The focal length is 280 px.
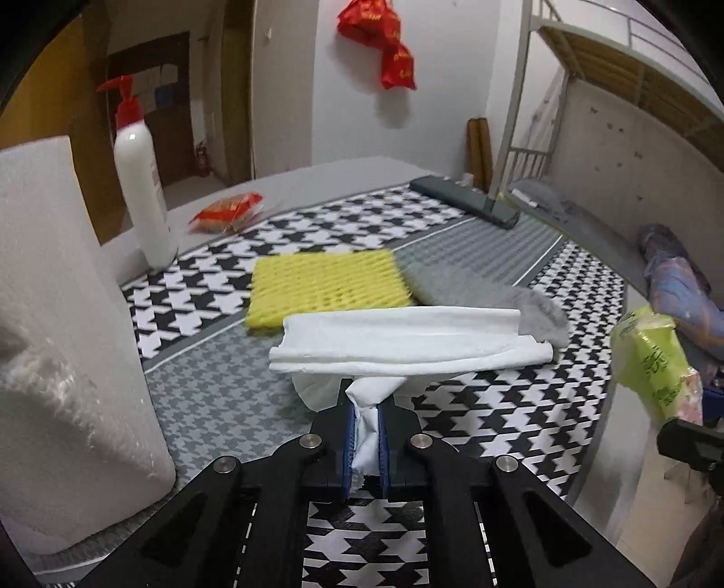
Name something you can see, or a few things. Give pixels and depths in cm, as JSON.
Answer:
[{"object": "white tissue", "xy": [394, 339], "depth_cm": 11.7}]

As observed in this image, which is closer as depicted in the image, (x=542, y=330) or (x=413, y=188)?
(x=542, y=330)

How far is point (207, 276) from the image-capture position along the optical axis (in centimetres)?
21.5

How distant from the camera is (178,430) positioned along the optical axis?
0.399 feet

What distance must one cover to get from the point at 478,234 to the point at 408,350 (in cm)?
24.7

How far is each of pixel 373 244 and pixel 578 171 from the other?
214.3 centimetres

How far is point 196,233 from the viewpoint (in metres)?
0.266

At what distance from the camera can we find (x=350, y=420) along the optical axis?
9.1 centimetres

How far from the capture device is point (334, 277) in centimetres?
20.1

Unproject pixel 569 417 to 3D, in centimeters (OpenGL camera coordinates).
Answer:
(13.8, -6.9, -14.1)

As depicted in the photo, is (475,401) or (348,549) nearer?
(348,549)

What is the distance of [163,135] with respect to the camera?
2115 millimetres

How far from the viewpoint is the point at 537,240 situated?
316 millimetres

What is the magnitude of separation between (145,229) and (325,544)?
0.272 meters

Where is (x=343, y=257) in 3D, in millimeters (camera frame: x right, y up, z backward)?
(-16, 46, -217)

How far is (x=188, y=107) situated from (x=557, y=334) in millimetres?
3850

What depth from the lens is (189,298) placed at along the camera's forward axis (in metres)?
0.195

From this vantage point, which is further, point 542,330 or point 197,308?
point 197,308
